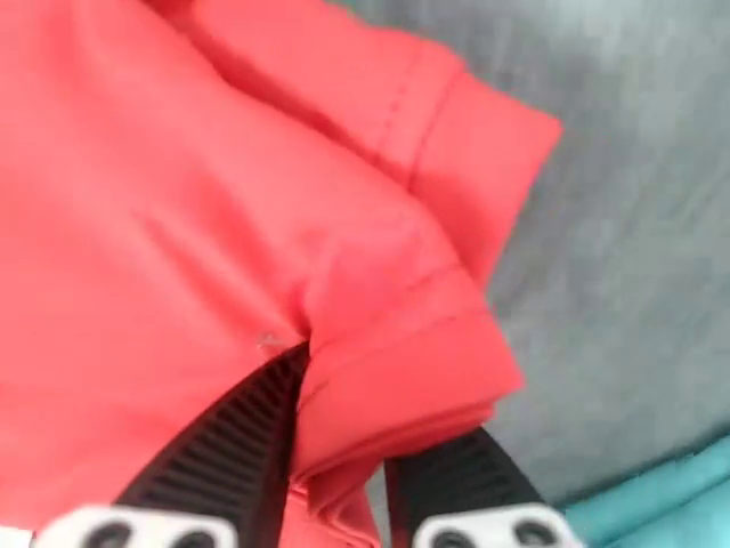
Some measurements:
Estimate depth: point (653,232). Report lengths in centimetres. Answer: 13.5 cm
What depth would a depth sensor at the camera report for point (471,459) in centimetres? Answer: 9.2 cm
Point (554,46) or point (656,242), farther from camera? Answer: point (656,242)
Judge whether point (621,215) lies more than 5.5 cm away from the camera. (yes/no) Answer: yes
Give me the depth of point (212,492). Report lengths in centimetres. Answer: 8.3 cm
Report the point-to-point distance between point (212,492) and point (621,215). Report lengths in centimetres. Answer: 11.4 cm
